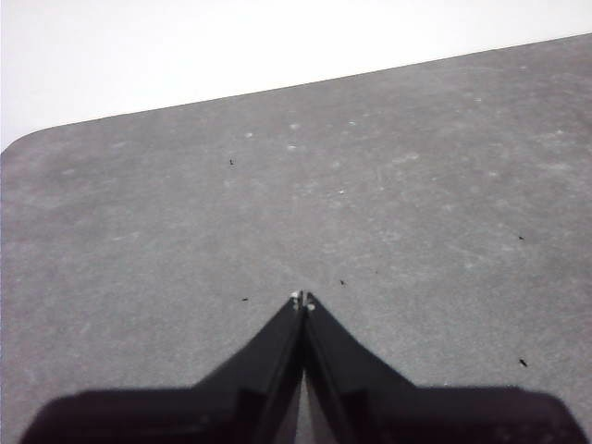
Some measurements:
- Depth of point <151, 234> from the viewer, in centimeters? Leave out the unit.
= 39.7
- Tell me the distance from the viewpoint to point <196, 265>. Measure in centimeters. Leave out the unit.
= 34.8
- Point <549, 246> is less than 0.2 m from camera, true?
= No.
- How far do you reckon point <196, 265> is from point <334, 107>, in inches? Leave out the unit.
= 14.8
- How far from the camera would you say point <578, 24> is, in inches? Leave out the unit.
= 31.1
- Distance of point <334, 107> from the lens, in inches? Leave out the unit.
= 24.8
